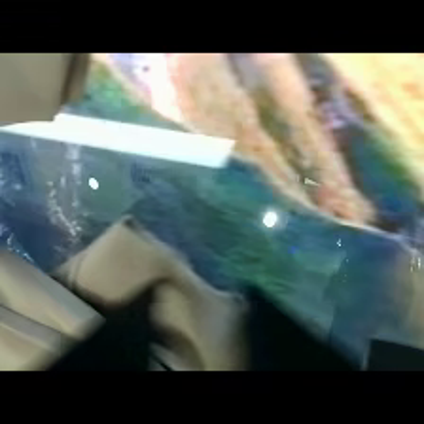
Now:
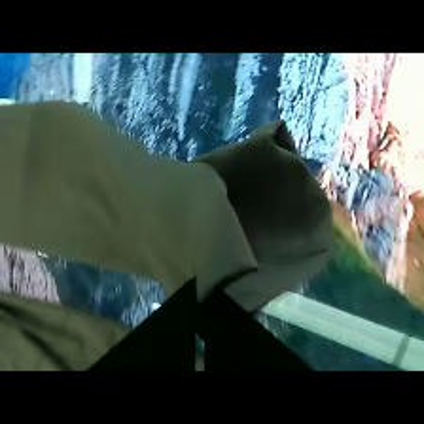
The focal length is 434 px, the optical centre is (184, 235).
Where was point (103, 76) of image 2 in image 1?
out of view
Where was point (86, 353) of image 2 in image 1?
out of view
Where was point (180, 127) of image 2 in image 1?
out of view
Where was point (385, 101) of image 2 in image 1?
out of view
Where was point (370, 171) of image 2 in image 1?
out of view
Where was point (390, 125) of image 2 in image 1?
out of view
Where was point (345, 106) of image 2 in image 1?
out of view
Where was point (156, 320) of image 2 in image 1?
on the gripper
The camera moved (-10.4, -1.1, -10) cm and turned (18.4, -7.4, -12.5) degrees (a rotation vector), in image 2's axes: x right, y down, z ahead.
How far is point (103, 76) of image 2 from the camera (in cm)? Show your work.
In image 1: out of view, so can't triangulate
Depth ≈ 37.4 cm
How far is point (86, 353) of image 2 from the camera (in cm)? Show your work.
In image 1: out of view, so can't triangulate
Depth ≈ 45.6 cm
